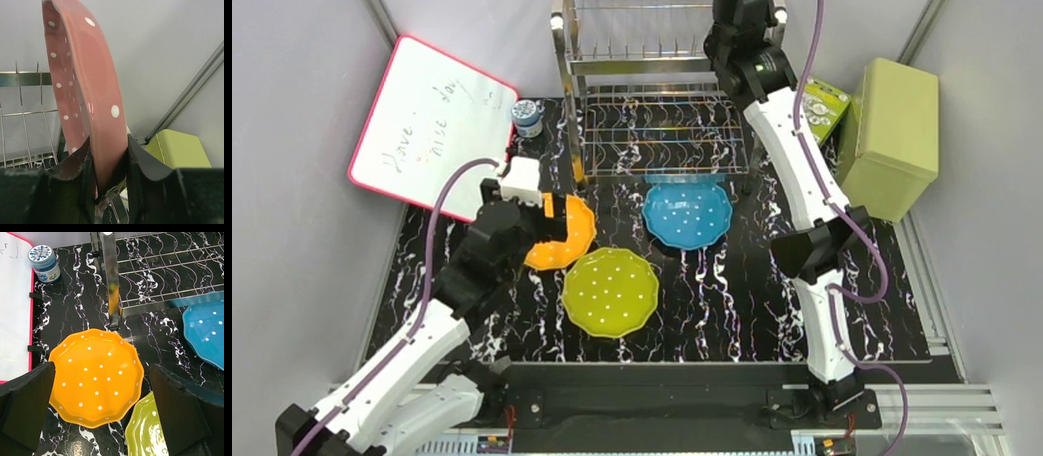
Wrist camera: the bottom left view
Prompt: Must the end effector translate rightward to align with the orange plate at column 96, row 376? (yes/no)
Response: No

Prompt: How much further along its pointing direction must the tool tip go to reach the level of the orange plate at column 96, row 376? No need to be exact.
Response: 4 inches in the pointing direction.

